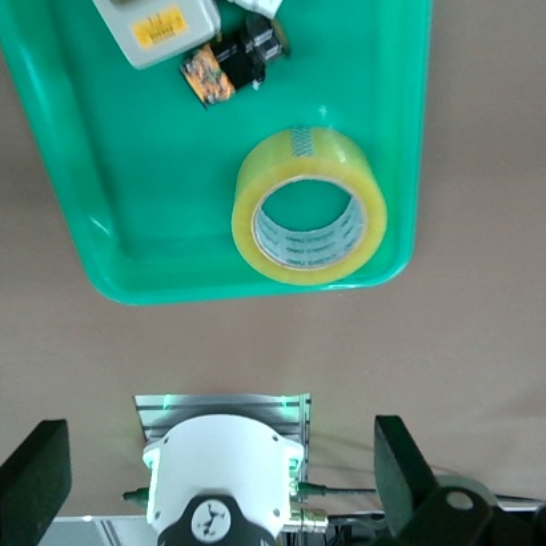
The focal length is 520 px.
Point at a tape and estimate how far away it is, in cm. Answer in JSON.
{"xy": [320, 256], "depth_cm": 40.2}
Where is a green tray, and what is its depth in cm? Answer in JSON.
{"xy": [141, 163], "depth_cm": 39.4}
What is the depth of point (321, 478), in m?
0.657
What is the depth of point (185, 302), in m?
0.478
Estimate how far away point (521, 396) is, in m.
0.557
